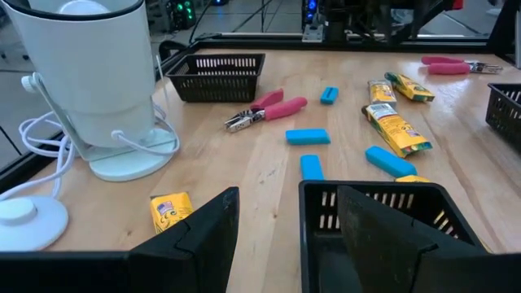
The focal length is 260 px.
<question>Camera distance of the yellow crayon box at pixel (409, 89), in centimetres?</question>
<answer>45.0 centimetres.</answer>
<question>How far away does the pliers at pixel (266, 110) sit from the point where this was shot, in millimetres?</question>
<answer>411 millimetres.</answer>
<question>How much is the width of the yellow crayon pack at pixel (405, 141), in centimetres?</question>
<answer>3.9 centimetres.</answer>
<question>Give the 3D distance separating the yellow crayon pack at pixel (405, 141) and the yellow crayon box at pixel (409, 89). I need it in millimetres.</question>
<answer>177 millimetres.</answer>
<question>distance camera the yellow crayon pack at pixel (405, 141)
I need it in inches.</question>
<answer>12.7 inches.</answer>
